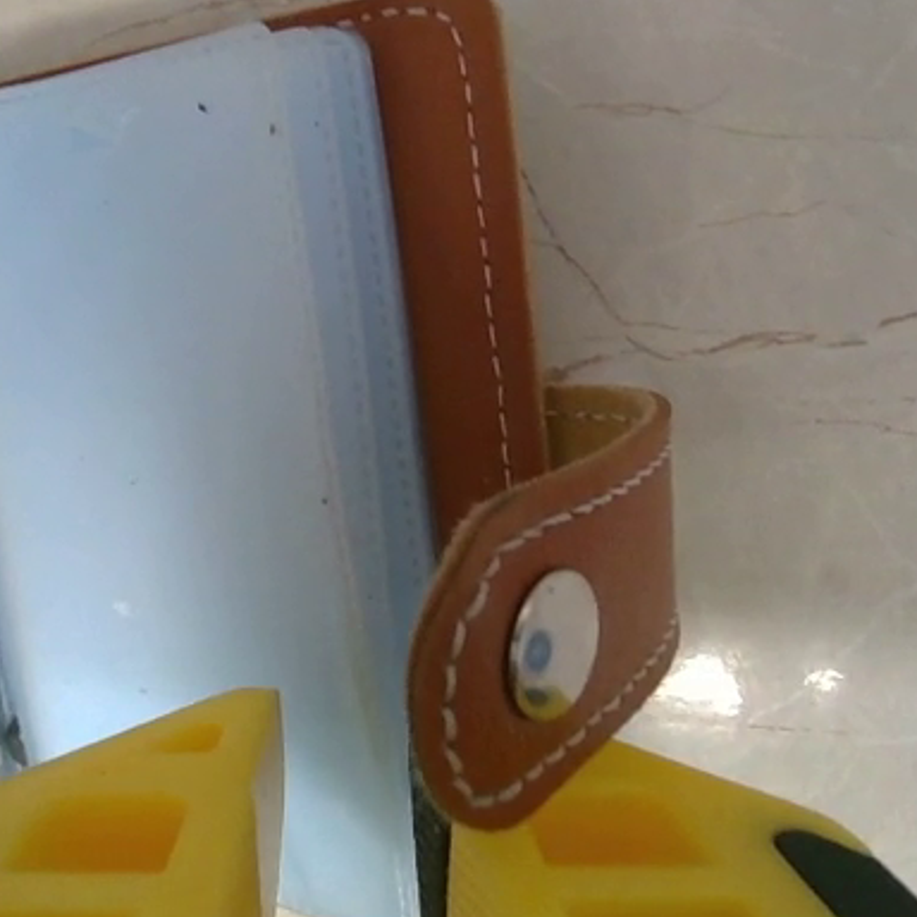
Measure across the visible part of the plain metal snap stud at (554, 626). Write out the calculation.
True size ≈ 1.1 cm
Opposite edges: (554, 571), (554, 719)
Size in pixels = 719 - 571 = 148 px
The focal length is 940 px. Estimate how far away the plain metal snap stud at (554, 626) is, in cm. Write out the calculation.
Distance from the camera = focal length · true size / size in pixels = 940 · 1.1 / 148 = 7.0 cm
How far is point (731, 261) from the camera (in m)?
0.104
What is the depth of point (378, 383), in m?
0.091
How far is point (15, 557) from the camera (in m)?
0.115
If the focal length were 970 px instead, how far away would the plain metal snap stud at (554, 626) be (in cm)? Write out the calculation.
Distance from the camera = focal length · true size / size in pixels = 970 · 1.1 / 148 = 7.2 cm
